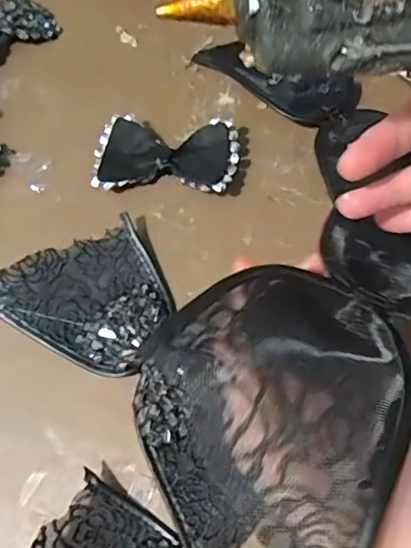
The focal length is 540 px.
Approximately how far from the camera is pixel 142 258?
34.9 cm

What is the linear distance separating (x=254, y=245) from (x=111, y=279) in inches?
3.63

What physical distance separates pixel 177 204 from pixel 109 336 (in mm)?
98

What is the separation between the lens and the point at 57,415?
32.8 cm

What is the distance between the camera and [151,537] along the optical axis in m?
0.290

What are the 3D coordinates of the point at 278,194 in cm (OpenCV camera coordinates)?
(4.9, -5.3, 35.7)

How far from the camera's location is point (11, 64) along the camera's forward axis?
0.430 metres

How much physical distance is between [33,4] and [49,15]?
21mm

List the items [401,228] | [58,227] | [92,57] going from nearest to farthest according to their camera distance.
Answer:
[401,228], [58,227], [92,57]

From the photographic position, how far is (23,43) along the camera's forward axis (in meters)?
0.432

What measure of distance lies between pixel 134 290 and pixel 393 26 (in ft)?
0.736

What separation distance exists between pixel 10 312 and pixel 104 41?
0.729ft

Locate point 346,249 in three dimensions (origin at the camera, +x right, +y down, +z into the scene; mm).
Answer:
(61, -11, 227)

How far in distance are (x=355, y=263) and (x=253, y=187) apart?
0.153 metres

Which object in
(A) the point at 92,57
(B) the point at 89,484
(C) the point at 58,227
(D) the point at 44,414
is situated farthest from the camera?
(A) the point at 92,57

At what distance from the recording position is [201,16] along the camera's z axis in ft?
0.557

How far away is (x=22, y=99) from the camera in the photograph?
0.418 metres

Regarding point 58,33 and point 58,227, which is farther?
point 58,33

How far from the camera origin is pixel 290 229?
1.138 feet

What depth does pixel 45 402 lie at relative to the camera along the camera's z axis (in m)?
0.331

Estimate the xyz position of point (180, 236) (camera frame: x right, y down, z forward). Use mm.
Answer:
(-15, -25, 355)

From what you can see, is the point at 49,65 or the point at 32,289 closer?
the point at 32,289

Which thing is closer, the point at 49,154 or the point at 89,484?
the point at 89,484
